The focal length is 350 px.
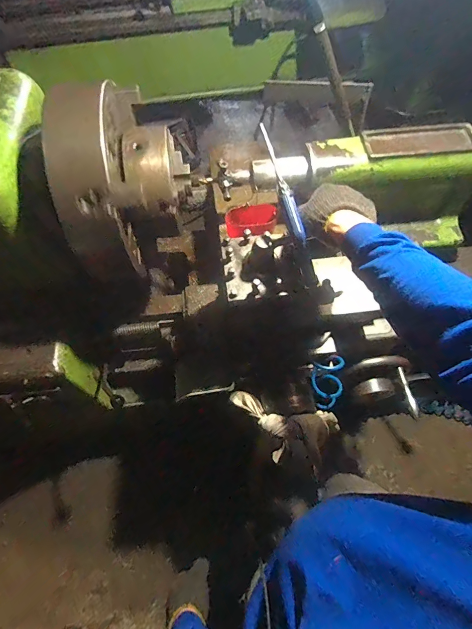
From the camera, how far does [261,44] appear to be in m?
1.553

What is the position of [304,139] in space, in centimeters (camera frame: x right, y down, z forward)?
(37.8, -96.5, 193.7)

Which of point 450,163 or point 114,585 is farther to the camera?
point 114,585

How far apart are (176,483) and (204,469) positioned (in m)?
0.119

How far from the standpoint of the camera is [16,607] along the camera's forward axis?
1.262 metres

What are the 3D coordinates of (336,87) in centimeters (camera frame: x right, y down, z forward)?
(22.8, -51.5, 79.5)

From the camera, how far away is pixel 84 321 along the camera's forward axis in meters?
1.031

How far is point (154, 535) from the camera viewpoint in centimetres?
131.9

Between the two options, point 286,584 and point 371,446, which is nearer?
point 286,584

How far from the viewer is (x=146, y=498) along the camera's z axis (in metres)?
1.316

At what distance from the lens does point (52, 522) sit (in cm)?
140.8

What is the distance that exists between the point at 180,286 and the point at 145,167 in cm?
63.8

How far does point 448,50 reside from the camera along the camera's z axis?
1469 mm

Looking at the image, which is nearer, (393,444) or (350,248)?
(350,248)

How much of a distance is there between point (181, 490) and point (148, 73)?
1.749 metres

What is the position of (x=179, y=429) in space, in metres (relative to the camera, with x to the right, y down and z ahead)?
(-0.209, 0.421, 1.290)

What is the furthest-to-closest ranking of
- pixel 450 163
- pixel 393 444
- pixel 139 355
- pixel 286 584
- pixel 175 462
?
pixel 393 444 > pixel 175 462 > pixel 139 355 > pixel 450 163 > pixel 286 584

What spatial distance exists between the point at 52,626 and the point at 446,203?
188.9cm

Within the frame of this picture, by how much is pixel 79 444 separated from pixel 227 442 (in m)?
0.581

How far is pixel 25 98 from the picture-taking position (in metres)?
0.735

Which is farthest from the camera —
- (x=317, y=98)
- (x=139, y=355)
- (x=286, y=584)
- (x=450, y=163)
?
(x=317, y=98)

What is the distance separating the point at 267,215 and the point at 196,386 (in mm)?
402

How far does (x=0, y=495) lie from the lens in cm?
136.8
